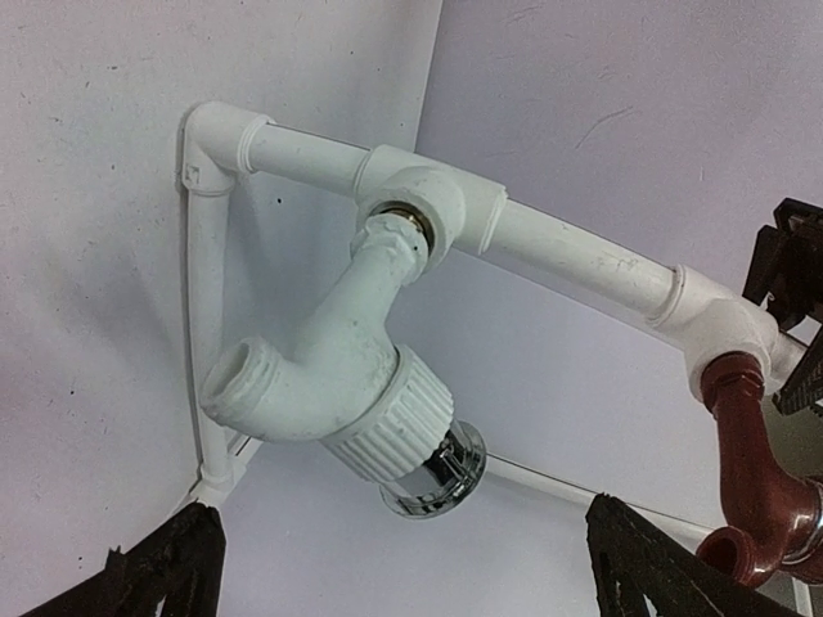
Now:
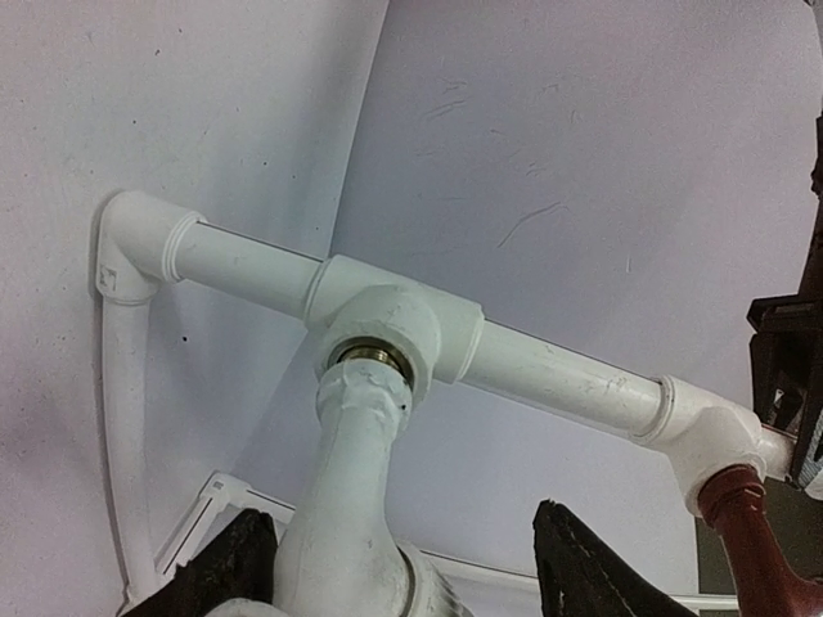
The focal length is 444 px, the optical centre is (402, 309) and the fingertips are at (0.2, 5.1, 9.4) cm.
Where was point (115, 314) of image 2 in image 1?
[198, 204]
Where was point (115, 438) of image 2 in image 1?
[196, 319]
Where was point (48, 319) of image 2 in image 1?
[137, 207]
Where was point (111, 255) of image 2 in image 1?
[194, 154]
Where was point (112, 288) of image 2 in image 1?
[196, 182]
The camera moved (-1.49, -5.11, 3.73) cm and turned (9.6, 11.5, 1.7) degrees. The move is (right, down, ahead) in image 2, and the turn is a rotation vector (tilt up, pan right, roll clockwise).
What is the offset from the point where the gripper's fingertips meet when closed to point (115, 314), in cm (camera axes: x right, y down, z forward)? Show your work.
Match in image 1: (198, 204)
Lens distortion: too large to triangulate
Estimated depth ≈ 18.7 cm
Right of the camera ≈ -14.1 cm
Down from the camera ≈ 0.2 cm
Offset = (right, down, depth) − fingertips = (-14.1, 0.2, 18.7) − (0.2, 5.1, 9.4) = (-14.3, -4.9, 9.3) cm
Between the fingers? no
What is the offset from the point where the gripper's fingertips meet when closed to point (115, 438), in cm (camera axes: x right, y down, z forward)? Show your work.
Match in image 1: (196, 319)
Lens distortion: too large to triangulate
Estimated depth ≈ 21.7 cm
Right of the camera ≈ -17.0 cm
Down from the camera ≈ 7.7 cm
Offset = (right, down, depth) − fingertips = (-17.0, 7.7, 21.7) − (0.2, 5.1, 9.4) = (-17.2, 2.6, 12.3) cm
Between the fingers? no
